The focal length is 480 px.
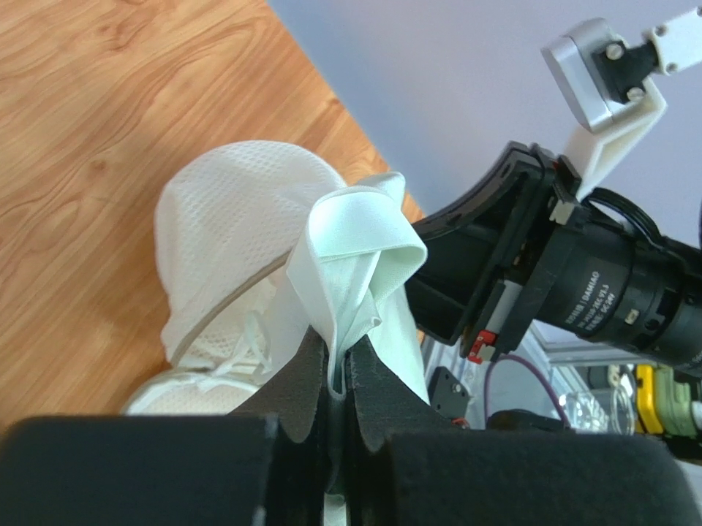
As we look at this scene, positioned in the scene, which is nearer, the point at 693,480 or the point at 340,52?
the point at 693,480

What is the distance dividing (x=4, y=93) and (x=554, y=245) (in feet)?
1.08

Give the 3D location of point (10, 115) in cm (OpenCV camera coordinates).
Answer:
(-21.2, -9.2, 28.9)

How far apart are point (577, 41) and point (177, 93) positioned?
303 mm

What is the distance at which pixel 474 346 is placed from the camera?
235 mm

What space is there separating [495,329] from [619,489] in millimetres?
204

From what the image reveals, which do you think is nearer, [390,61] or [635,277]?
[635,277]

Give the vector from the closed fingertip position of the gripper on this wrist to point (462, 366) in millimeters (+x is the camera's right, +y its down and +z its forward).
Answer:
(147, 112, 461)

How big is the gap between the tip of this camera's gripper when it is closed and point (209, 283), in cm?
15.4

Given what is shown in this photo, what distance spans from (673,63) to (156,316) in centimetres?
32.2

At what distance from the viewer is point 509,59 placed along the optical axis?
48.5 centimetres

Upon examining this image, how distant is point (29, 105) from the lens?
297 mm

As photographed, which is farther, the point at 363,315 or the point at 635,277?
the point at 635,277

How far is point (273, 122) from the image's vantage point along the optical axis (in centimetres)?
45.1

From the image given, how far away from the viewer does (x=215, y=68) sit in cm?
41.2

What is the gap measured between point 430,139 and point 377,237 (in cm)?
50.0

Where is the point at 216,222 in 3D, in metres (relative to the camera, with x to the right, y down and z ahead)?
(-0.085, -0.026, 0.298)

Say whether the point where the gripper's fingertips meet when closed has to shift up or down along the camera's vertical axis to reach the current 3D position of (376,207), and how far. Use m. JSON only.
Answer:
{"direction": "up", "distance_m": 0.035}

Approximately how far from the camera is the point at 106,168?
12.84 inches

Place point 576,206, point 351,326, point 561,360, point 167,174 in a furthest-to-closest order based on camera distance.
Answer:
point 561,360 > point 167,174 > point 576,206 > point 351,326

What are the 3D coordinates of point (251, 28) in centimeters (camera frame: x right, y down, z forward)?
(-9.6, -22.4, 45.2)

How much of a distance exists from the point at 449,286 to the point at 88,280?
231mm

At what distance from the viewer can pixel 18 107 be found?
29.3cm

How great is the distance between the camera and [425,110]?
0.56m

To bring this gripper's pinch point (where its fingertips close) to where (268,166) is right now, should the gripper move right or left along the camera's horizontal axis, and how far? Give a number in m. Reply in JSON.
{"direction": "left", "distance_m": 0.051}

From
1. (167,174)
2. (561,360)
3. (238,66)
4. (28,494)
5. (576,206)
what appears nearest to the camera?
(28,494)

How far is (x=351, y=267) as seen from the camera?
0.12 metres
